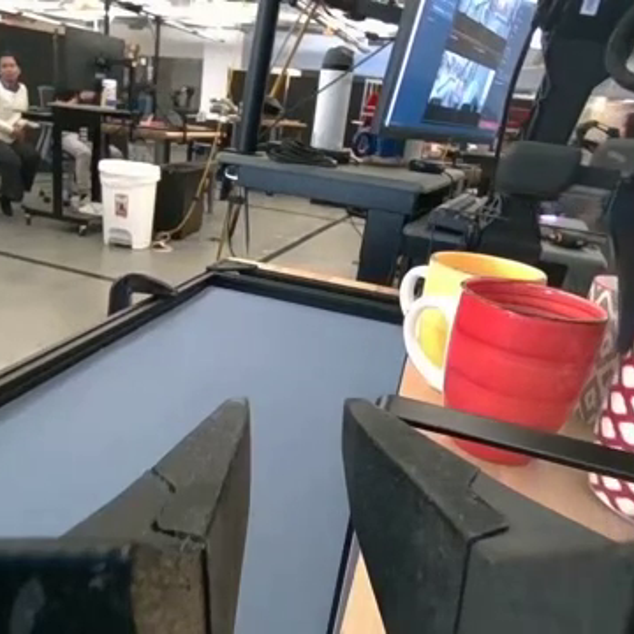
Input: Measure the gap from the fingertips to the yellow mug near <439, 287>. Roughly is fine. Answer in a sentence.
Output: It measures 14 in.
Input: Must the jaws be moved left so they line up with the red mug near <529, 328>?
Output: No.
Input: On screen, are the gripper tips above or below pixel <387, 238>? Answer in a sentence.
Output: In the camera image, the gripper tips are below pixel <387, 238>.
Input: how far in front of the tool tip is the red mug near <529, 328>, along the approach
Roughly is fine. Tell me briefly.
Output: 9 in forward.
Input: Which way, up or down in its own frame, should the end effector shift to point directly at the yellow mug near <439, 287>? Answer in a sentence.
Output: You'd move down.
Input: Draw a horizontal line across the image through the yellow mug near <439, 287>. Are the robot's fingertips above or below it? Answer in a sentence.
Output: The robot's fingertips appear below the yellow mug near <439, 287> in the image.
